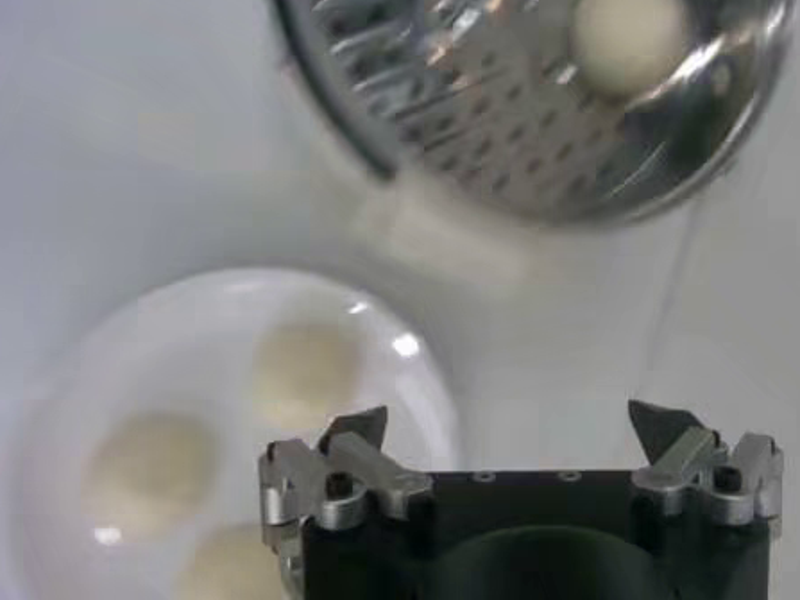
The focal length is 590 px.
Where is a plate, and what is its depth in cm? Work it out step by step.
Location: (124, 353)
Endpoints: (22, 434), (453, 434)
Size in the image = 453 − 22 = 431 px
Real size ≈ 30.2 cm
Depth = focal length × real size / size in the image = 590 × 30.2 / 431 = 41.3 cm
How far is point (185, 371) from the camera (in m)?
0.426
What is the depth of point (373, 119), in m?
0.324
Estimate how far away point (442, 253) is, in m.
0.503
